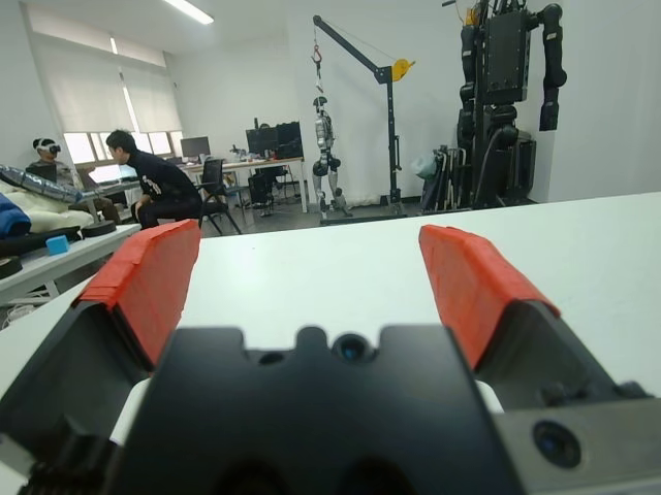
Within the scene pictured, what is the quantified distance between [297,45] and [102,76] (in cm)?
224.4

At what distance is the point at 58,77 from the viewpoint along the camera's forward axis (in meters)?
2.95

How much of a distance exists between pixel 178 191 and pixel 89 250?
1767 millimetres

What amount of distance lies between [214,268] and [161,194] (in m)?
2.12

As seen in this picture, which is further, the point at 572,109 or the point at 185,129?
the point at 185,129

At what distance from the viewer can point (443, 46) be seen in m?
2.65

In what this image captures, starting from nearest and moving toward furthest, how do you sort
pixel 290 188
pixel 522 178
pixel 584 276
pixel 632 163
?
pixel 584 276
pixel 632 163
pixel 522 178
pixel 290 188

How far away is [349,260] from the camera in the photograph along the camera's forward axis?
491mm

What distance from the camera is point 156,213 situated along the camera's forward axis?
2.26m

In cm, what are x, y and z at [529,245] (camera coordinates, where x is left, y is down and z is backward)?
(-31.9, -1.9, -45.2)

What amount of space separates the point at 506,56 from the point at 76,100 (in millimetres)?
3768

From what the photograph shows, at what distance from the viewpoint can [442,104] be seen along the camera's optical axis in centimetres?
281.9

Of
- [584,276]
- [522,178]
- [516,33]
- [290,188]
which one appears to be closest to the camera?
[584,276]

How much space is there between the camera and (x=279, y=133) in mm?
3603

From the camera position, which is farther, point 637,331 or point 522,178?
point 522,178

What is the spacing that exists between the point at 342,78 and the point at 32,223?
2.91m

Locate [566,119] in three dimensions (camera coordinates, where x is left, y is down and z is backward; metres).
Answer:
(-1.662, -0.912, -1.991)

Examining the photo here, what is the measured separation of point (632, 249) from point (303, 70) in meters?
3.21

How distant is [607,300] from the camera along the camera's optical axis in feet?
1.00

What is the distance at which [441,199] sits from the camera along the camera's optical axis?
7.761 feet

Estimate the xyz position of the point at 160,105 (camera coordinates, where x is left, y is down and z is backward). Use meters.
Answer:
(2.045, -2.090, -4.215)

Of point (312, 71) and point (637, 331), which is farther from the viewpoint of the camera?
point (312, 71)

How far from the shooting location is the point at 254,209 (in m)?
3.92
